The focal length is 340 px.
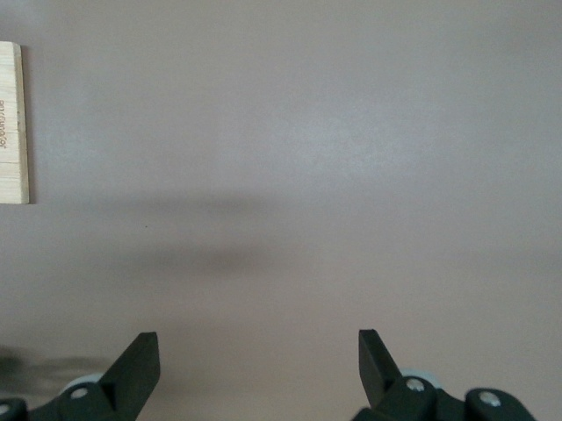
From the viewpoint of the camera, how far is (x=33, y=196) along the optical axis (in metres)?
0.537

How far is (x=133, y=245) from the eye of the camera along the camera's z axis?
0.546 meters

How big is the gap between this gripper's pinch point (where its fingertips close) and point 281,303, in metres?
0.402

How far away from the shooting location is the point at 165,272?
551 millimetres

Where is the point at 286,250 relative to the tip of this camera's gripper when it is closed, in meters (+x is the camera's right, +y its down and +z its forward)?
(0.017, 0.002, 0.381)

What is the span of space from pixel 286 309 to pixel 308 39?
42.2 centimetres

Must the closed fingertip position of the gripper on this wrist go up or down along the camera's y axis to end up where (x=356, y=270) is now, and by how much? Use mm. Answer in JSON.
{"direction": "down", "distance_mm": 35}

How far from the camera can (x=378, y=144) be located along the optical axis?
524 millimetres

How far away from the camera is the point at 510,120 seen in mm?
518

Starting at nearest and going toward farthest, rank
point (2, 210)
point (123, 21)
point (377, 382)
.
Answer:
point (377, 382) → point (123, 21) → point (2, 210)

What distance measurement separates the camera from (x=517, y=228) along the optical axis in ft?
1.764

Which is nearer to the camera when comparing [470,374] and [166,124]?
[166,124]

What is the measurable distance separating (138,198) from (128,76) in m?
0.187

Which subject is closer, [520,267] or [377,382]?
[377,382]

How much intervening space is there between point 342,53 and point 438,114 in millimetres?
174

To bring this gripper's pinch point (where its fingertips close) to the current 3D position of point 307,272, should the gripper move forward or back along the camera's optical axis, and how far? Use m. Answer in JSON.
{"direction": "forward", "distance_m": 0.385}

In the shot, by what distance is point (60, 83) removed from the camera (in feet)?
1.694

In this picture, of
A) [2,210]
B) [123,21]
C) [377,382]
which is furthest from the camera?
[2,210]

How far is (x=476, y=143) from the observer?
20.57 inches

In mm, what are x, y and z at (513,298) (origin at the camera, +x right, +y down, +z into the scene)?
(377, 142, 552)

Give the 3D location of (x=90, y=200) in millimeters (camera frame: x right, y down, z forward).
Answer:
(-308, -18, 538)

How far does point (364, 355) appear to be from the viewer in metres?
0.139

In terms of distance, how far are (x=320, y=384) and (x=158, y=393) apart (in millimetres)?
276

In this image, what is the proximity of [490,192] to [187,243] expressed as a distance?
48.7cm

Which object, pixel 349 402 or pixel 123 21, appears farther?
pixel 349 402

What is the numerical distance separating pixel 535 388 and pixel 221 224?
595 millimetres

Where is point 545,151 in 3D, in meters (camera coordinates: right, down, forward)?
(0.408, -0.094, 0.523)
